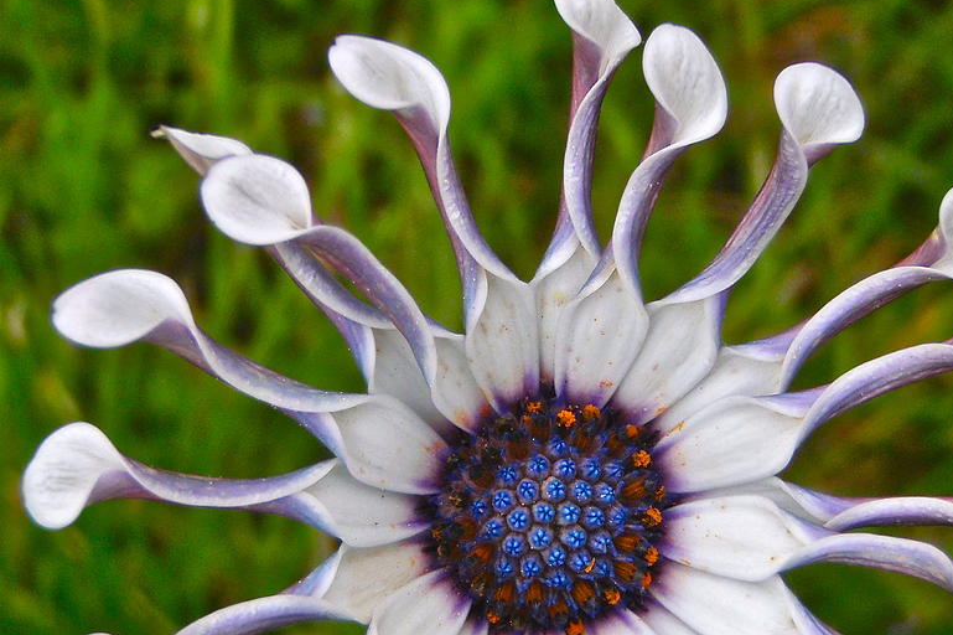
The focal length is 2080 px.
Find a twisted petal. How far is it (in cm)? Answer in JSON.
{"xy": [797, 414], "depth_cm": 11.8}
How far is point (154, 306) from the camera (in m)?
0.11
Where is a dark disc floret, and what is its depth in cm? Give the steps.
Pixel: (550, 515)
Edge pixels: (459, 584), (654, 435)
Size in pixels = sqrt((654 - 459)^2 + (584 - 435)^2) = 245 px
True size ≈ 1.5 cm
Depth = focal length * true size / size in pixels = 2080 * 1.5 / 245 = 12.7 cm
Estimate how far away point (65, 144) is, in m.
0.16
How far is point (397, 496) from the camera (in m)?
0.12
